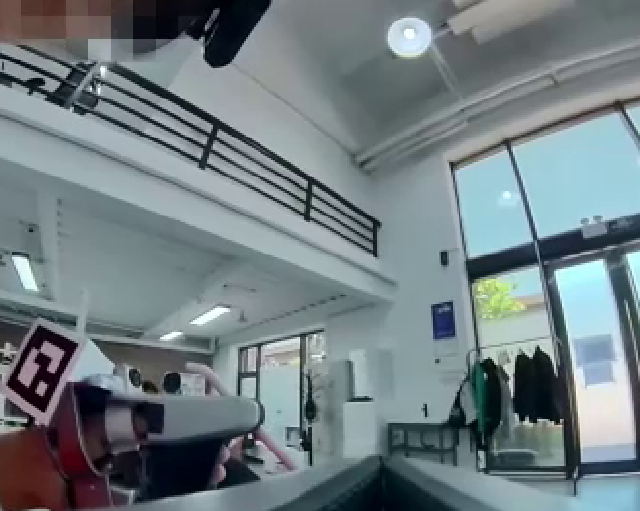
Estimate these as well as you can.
Operator: In this image, which is closer: the surface at (127, 238) or the surface at (387, 270)?
(A) the surface at (127, 238) (B) the surface at (387, 270)
Robot: A
Operator: Does the surface at (471, 346) fall at a range of less than 1.2 meters from the camera?
(A) No (B) Yes
Robot: A
Operator: Could you estimate how far the surface at (225, 209) is from the camera?
(A) 1.4 meters (B) 2.7 meters
Robot: B
Operator: For the surface at (551, 92) and the surface at (584, 353), how much farther from the camera is the first?
(A) 0.9 meters (B) 1.4 meters (C) 2.0 meters
Robot: A
Operator: What's the distance from my viewpoint to the surface at (533, 338)?
(A) 1.4 meters (B) 8.4 meters (C) 4.6 meters (D) 2.5 meters
Robot: D
